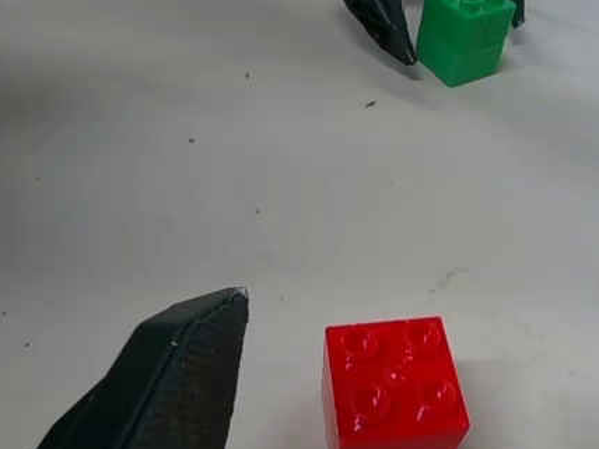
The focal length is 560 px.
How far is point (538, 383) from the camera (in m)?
0.18
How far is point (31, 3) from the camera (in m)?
0.28
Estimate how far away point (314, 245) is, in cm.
20.2
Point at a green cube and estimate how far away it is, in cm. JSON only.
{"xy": [463, 32], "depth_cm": 25.5}
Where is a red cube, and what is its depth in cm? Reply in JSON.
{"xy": [395, 399], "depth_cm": 12.7}
